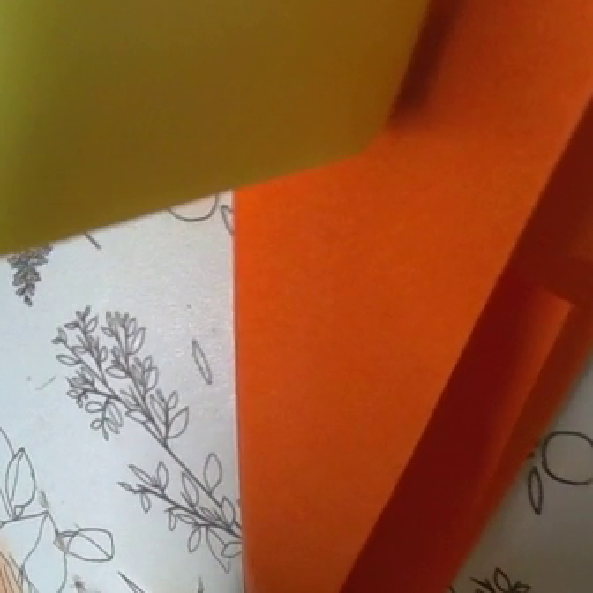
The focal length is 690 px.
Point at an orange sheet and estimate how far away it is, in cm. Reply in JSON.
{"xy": [431, 281], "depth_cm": 6.4}
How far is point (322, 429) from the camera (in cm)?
7.3
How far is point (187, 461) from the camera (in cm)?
9.4
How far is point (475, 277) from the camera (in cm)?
6.2
